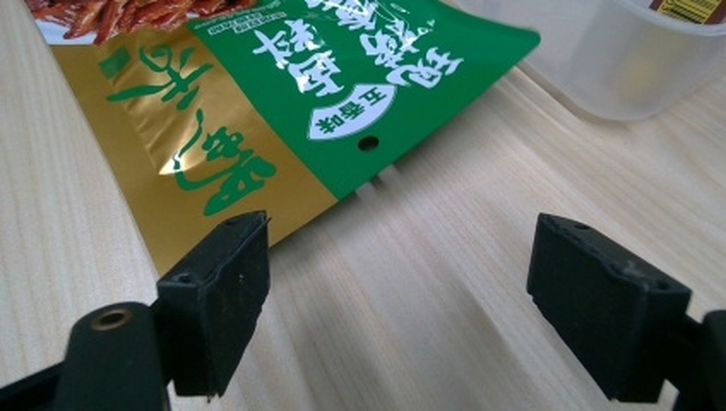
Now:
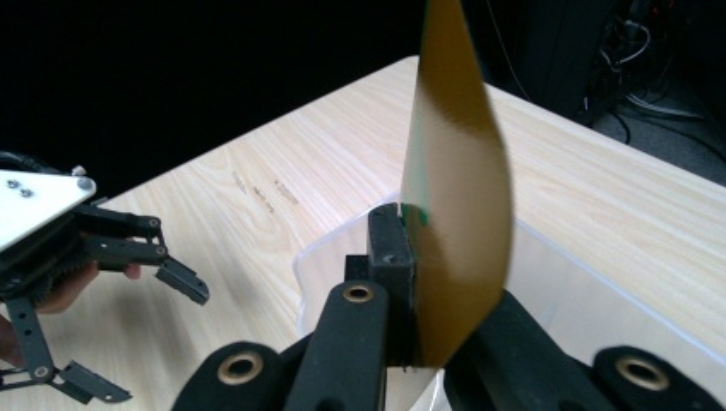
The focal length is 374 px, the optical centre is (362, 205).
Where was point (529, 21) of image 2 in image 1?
out of view
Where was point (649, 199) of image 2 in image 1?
out of view
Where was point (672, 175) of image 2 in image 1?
out of view
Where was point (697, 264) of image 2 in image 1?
out of view
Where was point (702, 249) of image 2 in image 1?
out of view
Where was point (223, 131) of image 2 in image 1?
out of view
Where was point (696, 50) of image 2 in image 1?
out of view
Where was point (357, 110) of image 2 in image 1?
out of view
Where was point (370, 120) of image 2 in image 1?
out of view
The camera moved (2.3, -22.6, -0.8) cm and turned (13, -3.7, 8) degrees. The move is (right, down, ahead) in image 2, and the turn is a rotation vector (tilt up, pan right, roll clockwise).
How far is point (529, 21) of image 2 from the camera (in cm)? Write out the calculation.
In image 1: out of view, so can't triangulate
Depth ≈ 121.9 cm
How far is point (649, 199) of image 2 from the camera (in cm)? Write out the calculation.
In image 1: out of view, so can't triangulate
Depth ≈ 34.1 cm
